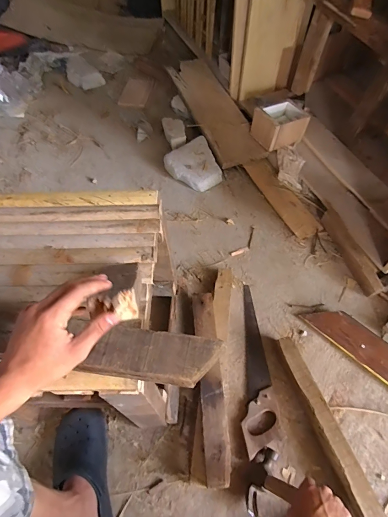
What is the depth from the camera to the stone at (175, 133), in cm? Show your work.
Edge pixels: (168, 117), (177, 148)
Physical span across the view ≈ 13.0 cm
Span in pixels = sqrt((177 - 168)^2 + (148 - 117)^2) = 32 px
Focal length ≈ 320 px
Distance from the camera = focal length * physical span / span in pixels = 320 * 13.0 / 32 = 130.0 cm
